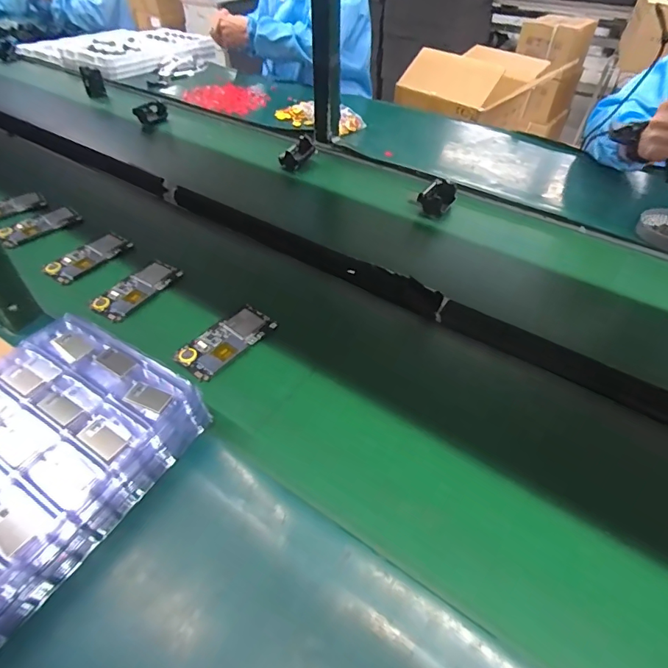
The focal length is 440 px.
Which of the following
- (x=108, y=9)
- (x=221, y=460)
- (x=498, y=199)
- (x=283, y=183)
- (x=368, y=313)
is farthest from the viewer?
(x=108, y=9)

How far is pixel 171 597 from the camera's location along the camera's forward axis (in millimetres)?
366

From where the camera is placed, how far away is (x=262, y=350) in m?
0.554

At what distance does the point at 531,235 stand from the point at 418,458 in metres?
0.482

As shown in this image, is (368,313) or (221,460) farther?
(368,313)

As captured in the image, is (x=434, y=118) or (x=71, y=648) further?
(x=434, y=118)

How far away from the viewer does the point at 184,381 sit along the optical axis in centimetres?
42.3

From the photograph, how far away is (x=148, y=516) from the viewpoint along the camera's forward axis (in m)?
0.410

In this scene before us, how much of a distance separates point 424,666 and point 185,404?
0.956 ft

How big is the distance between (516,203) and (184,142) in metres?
0.791

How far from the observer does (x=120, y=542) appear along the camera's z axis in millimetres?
397

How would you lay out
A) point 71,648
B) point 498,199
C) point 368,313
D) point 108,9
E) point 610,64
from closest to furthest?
point 71,648, point 368,313, point 498,199, point 108,9, point 610,64

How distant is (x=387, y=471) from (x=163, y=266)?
17.27 inches

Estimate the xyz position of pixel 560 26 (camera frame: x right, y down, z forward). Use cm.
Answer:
(110.3, -150.0, 207.7)

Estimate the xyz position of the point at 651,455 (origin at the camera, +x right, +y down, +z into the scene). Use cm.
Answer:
(39.3, 15.0, 53.5)

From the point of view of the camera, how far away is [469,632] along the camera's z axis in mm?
338

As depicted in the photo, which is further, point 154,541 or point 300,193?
point 300,193

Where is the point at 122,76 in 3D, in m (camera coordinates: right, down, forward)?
(-0.606, -0.739, 1.249)

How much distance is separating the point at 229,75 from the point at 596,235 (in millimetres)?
1289

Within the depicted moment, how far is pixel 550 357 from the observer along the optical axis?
1.987 ft

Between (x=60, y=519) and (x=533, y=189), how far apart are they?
0.882 m

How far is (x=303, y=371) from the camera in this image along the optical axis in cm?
53.6

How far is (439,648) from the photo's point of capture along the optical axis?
1.098 feet
